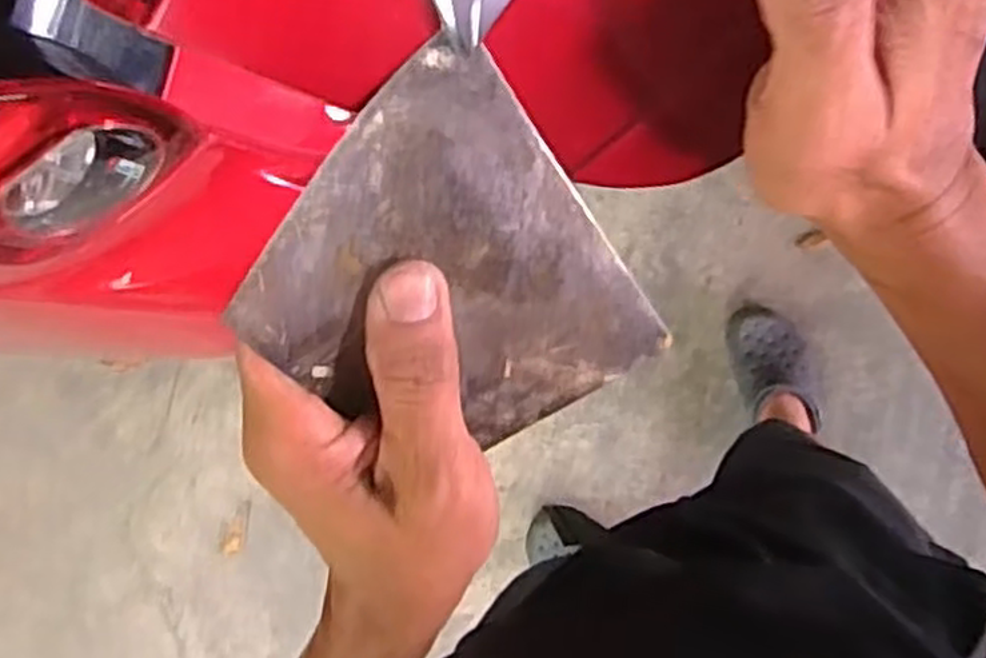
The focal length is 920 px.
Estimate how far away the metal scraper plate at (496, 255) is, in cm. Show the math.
Opposite edges: (392, 75), (600, 390)
True size ≈ 11.5 cm
Size in pixels = √((600 - 392)² + (390 - 75)²) = 377 px
Depth = focal length × true size / size in pixels = 920 × 11.5 / 377 = 28.1 cm
